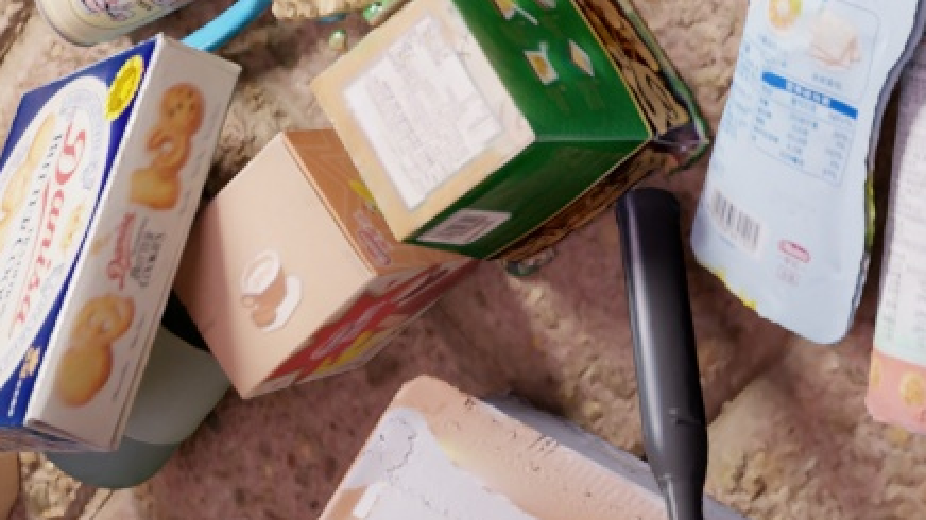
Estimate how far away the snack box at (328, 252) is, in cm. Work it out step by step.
Edge pixels: (176, 291), (476, 262)
True size ≈ 13.3 cm
Size in pixels = √((476 − 176)² + (291 − 262)²) = 301 px
Focal length ≈ 1950 px
Depth = focal length × true size ÷ size in pixels = 1950 × 13.3 ÷ 301 = 86.2 cm
